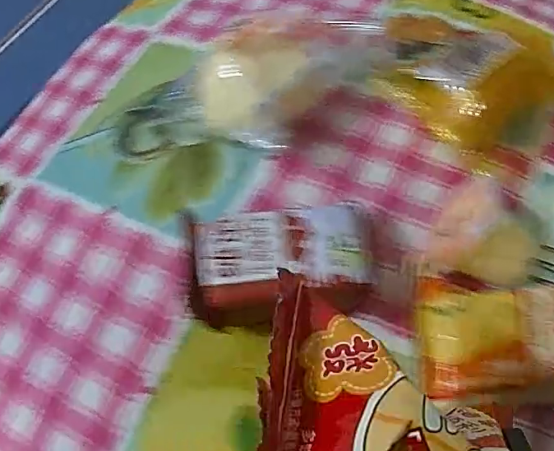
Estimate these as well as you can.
Range to the spot at pixel (464, 309)?
1) 83 mm
2) 168 mm
3) 118 mm
=> 2) 168 mm
Not the pixel distance, the real one: how far is the spot at pixel (464, 309) from the spot at pixel (240, 416)?
1) 20 mm
2) 57 mm
3) 94 mm
4) 34 mm
=> 3) 94 mm
Which object has the greater depth, the spot at pixel (330, 383) or the spot at pixel (214, 173)?
1) the spot at pixel (330, 383)
2) the spot at pixel (214, 173)
=> 2) the spot at pixel (214, 173)
Compared to the spot at pixel (240, 416), how much farther from the lens is the spot at pixel (147, 18)?
1) 92 mm
2) 135 mm
=> 2) 135 mm
Could you estimate how far the spot at pixel (344, 233) is from the camera?
1) 336 mm
2) 195 mm
3) 576 mm
=> 2) 195 mm
For the log: distance between the spot at pixel (333, 41) and the spot at pixel (330, 383)?
1) 316 mm
2) 112 mm
3) 66 mm
4) 188 mm
=> 4) 188 mm
How far does the spot at pixel (333, 41) lie from the point of view of this shot?
1) 118 mm
2) 232 mm
=> 2) 232 mm
